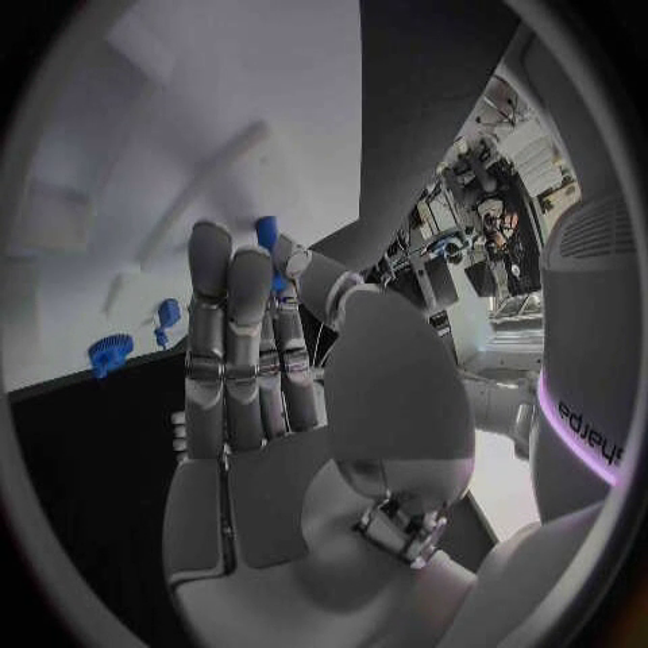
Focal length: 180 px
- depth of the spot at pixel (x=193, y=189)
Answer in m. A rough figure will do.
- Roughly 0.07 m.
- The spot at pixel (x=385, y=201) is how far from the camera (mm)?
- I'd estimate 203 mm.
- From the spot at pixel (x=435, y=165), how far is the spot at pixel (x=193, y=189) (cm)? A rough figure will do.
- Looks like 23 cm.
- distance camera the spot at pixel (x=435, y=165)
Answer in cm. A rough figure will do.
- 15 cm, roughly.
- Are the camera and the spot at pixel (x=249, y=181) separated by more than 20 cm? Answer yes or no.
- no
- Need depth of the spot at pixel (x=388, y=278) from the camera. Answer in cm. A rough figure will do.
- That's 118 cm.
